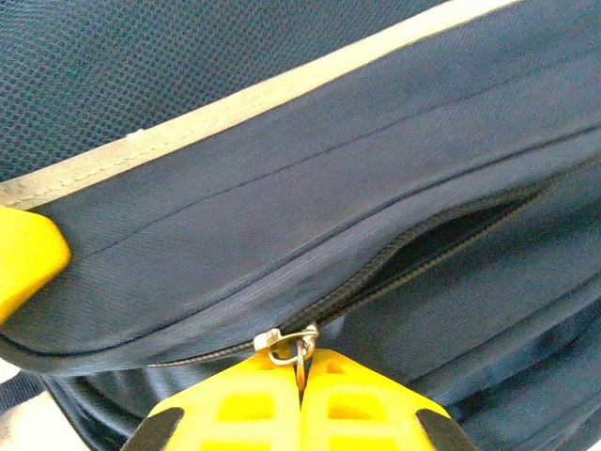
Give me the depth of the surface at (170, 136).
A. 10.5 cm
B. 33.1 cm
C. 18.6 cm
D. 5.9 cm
A. 10.5 cm
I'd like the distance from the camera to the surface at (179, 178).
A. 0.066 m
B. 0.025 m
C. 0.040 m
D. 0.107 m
D. 0.107 m
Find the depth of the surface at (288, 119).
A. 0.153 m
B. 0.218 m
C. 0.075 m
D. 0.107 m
D. 0.107 m
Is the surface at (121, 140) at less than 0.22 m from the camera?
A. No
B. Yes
B. Yes
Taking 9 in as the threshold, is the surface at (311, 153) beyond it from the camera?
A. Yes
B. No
B. No
